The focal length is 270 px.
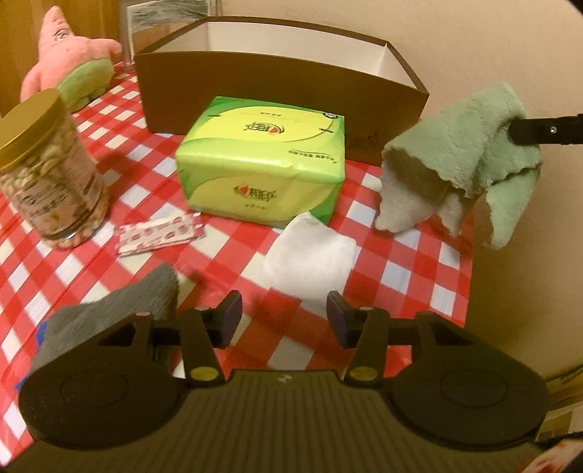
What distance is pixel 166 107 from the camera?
0.29m

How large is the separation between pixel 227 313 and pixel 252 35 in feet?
1.62

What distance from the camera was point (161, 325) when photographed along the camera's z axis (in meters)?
0.08

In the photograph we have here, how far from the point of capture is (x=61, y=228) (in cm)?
19.2

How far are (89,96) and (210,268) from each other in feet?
1.43

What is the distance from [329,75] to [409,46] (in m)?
0.27

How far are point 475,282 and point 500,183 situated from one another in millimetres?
601

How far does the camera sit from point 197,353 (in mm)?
66

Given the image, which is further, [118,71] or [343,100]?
[118,71]

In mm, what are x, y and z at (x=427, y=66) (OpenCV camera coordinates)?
(255, -293, 372)

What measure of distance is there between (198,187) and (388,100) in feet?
0.70

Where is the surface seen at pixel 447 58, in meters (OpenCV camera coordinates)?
(0.283, -0.301, 0.338)

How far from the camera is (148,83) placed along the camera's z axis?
264mm

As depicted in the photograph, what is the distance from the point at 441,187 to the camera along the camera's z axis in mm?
200

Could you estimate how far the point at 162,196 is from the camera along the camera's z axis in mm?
264

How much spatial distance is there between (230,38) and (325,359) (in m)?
0.53

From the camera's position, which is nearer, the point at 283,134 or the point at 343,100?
the point at 283,134

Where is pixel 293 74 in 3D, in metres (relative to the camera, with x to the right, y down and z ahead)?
(0.009, -0.160, 0.246)

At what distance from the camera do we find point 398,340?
8.2 centimetres

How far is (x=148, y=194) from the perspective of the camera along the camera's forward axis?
0.26 m

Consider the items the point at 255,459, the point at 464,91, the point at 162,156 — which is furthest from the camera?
the point at 464,91

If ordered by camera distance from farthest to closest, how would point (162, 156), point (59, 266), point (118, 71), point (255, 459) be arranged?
point (118, 71), point (162, 156), point (59, 266), point (255, 459)

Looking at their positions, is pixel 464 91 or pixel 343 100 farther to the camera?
pixel 464 91
